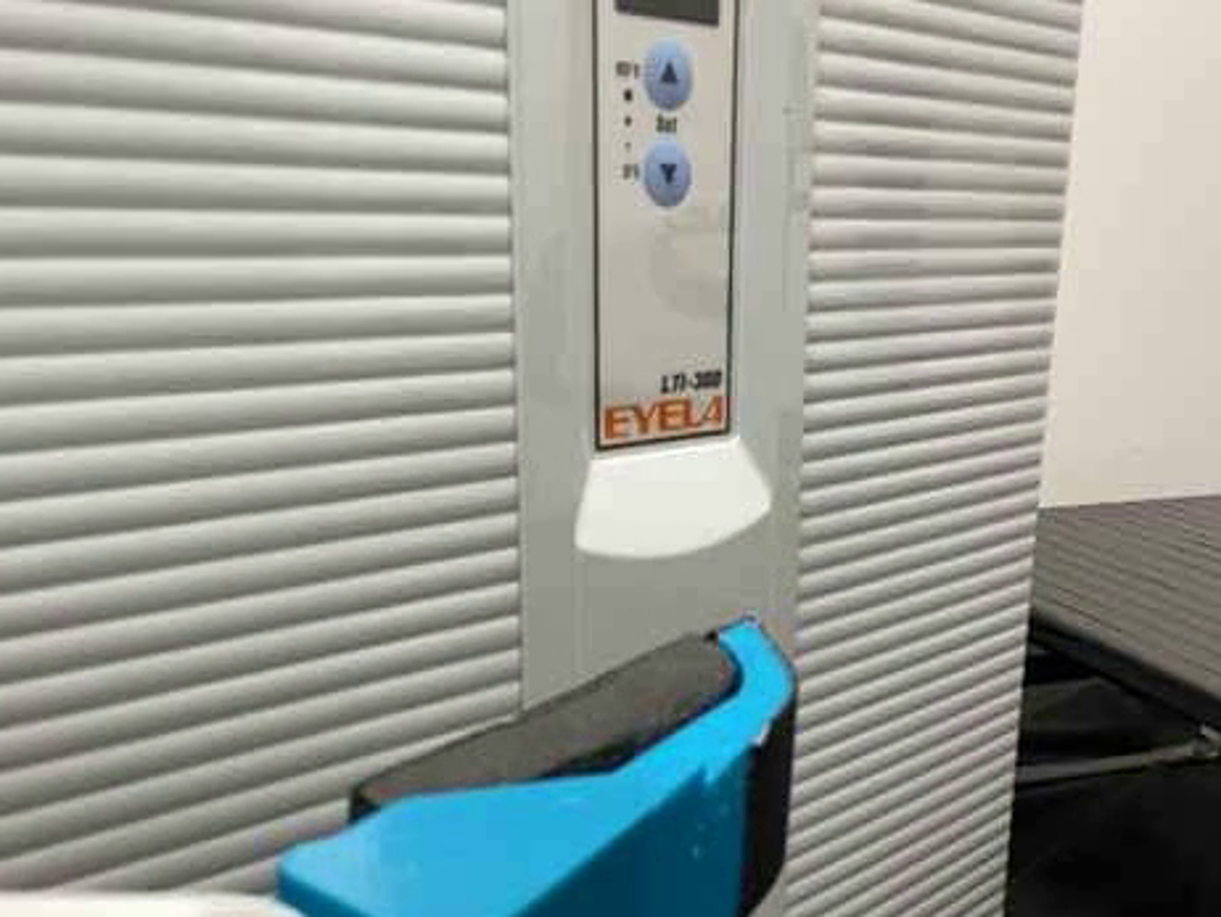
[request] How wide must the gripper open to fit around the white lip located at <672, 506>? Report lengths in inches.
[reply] Something like 0.9 in.
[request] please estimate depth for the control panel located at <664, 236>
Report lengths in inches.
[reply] It's about 9.4 in away.
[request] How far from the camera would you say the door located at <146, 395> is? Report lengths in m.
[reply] I'd estimate 0.183 m.
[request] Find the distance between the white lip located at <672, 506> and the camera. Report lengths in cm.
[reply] 25.0 cm.
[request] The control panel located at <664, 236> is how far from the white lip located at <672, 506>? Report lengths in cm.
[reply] Looks like 5.5 cm.
